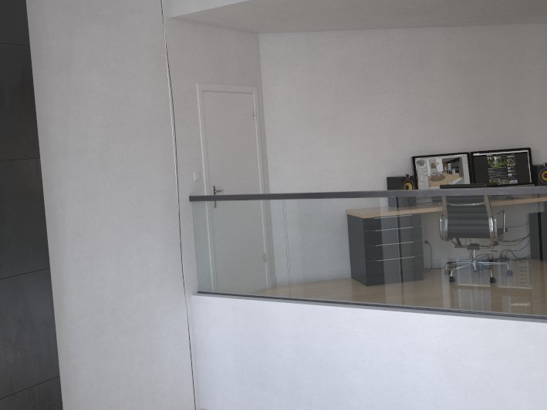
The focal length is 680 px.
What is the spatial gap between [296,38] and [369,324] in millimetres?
3399

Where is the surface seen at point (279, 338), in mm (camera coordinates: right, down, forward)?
(52, 1118, 5747)

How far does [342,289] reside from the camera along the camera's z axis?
18.0 ft

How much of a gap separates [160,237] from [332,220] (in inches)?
60.1

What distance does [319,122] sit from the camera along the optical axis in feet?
24.2

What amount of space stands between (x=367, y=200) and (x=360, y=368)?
1.31 metres

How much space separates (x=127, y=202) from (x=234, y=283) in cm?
121

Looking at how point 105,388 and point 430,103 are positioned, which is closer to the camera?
point 105,388

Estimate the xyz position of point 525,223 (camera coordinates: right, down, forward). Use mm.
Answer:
(1709, 122, 4643)

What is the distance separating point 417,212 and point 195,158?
2230 mm

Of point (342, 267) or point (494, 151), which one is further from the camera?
point (494, 151)

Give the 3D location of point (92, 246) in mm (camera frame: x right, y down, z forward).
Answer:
(-1393, 318, 5287)

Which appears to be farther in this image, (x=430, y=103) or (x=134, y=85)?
(x=430, y=103)

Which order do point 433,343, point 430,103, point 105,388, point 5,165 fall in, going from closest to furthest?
point 5,165, point 433,343, point 105,388, point 430,103

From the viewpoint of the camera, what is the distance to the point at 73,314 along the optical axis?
5.13 meters

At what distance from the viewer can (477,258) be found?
485 cm

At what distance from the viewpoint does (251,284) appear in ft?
19.6

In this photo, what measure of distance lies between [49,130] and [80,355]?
1700 mm

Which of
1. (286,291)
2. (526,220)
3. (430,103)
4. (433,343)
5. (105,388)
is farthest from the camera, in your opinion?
(430,103)

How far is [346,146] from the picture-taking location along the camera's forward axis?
24.5 feet

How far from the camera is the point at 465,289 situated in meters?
4.93

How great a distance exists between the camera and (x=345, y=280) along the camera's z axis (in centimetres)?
546

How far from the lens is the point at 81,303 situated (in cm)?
519
